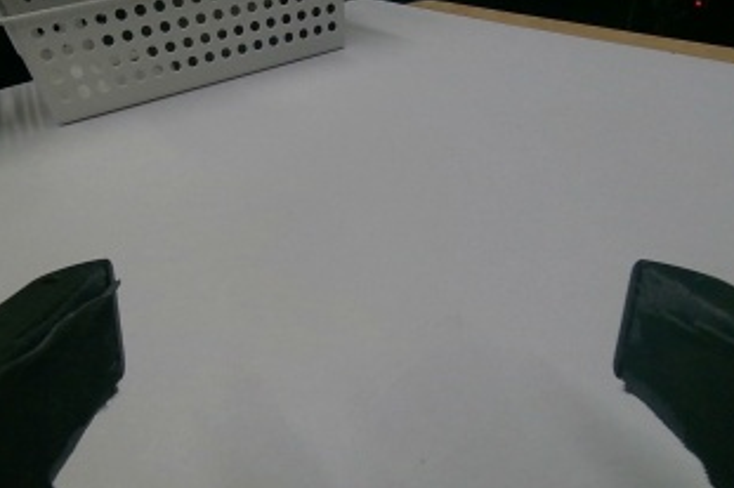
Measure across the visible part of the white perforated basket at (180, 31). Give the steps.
Physical span ≈ 26.3 cm
Opposite edges: (21, 56), (343, 3)
Span in pixels = sqrt((343 - 21)^2 + (56 - 3)^2) = 326 px
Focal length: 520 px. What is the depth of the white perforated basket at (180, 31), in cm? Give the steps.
Distance from the camera = focal length * physical span / span in pixels = 520 * 26.3 / 326 = 42.0 cm
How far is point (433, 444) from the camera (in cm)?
15.2
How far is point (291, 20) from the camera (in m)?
0.44
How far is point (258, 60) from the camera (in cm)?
44.5
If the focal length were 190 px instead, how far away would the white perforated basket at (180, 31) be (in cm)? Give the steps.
Distance from the camera = focal length * physical span / span in pixels = 190 * 26.3 / 326 = 15.3 cm
